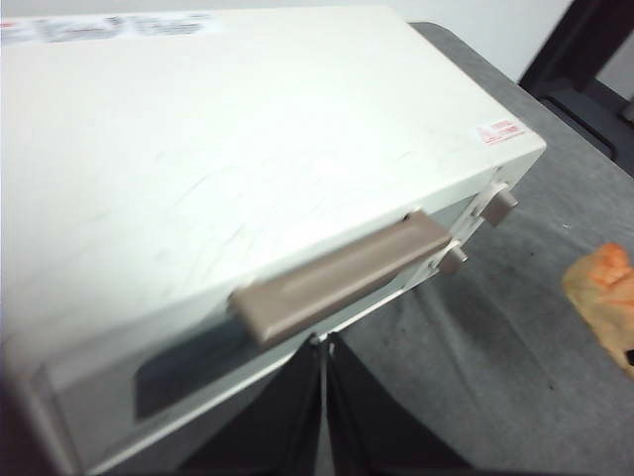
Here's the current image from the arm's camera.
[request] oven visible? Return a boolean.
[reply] True
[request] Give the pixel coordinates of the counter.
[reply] (495, 337)
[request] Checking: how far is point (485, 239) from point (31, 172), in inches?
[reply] 20.6 inches
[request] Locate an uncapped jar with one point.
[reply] I can't spot any uncapped jar.
